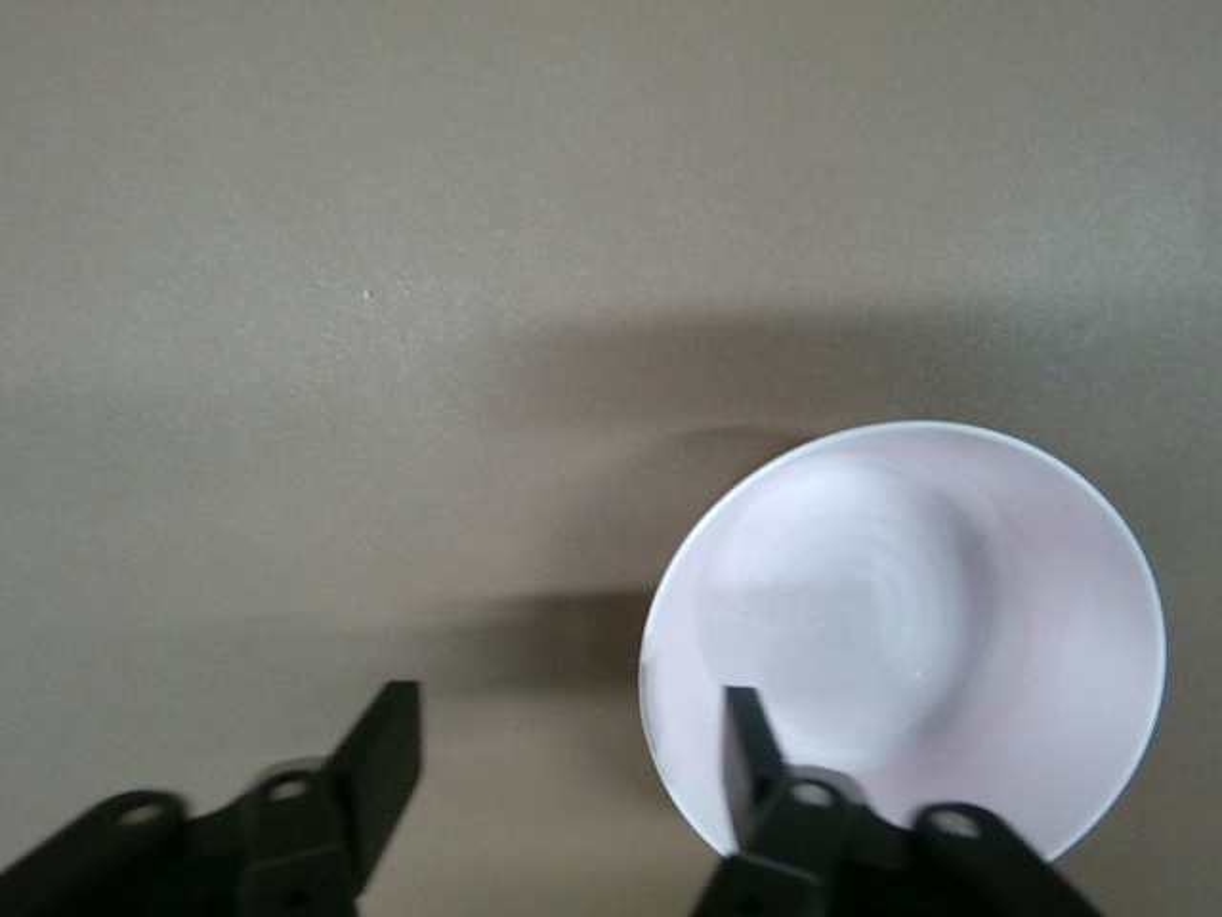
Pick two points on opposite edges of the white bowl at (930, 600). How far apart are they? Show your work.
Real span ≈ 11.6 cm
Opposite edges: (645, 634), (1164, 643)
Span in the image = sqrt((1164 - 645)^2 + (643 - 634)^2) = 519 px
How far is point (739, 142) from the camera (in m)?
0.20
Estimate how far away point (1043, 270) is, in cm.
19.9
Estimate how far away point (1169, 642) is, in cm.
21.3
